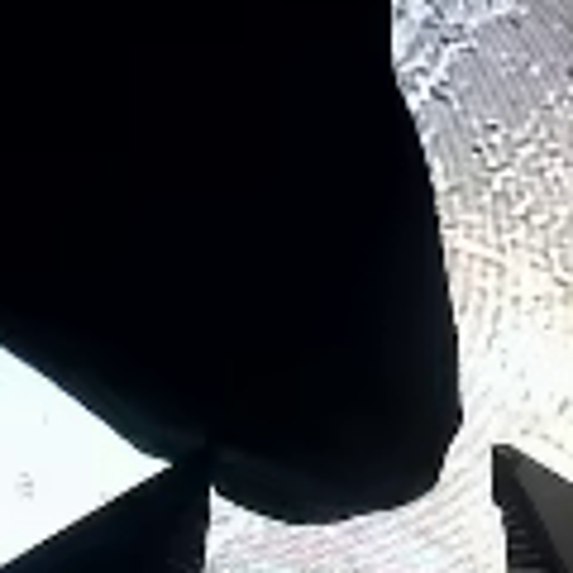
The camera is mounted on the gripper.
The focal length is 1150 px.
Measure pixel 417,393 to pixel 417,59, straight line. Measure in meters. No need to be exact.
0.07
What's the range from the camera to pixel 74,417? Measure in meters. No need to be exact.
0.20
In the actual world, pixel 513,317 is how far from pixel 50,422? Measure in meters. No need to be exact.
0.09
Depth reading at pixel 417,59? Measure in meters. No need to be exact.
0.22
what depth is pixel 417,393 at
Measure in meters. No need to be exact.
0.20
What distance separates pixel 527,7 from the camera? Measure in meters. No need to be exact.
0.23
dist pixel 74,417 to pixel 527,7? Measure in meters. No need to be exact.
0.12
